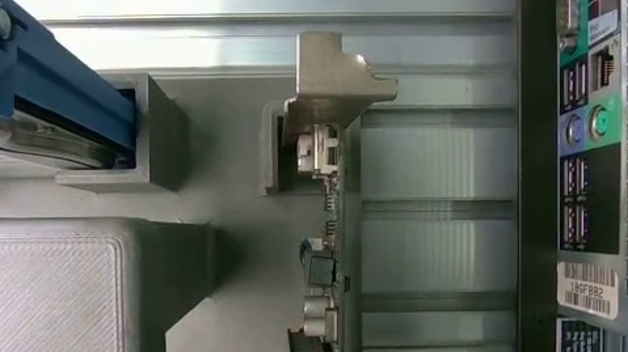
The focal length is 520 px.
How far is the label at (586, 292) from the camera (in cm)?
19.1
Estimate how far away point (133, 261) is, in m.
0.079
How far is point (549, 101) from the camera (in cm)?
20.3
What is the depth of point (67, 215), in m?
0.220
